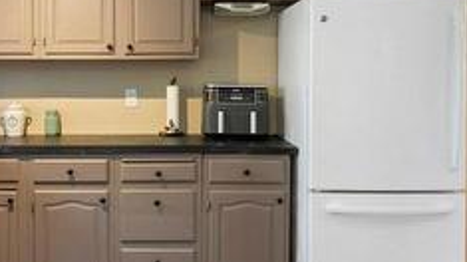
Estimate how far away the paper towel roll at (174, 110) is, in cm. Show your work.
Edge pixels: (173, 84), (173, 132)
Actual size: about 29.0 cm
Size in the image = 132 - 84 = 48 px
Focal length: about 580 px
Depth = focal length * actual size / size in the image = 580 * 29.0 / 48 = 350.4 cm
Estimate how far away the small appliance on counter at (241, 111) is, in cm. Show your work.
Edge pixels: (202, 112), (271, 112)
Actual size: about 38.5 cm
Size in the image = 271 - 202 = 69 px
Depth = focal length * actual size / size in the image = 580 * 38.5 / 69 = 323.6 cm
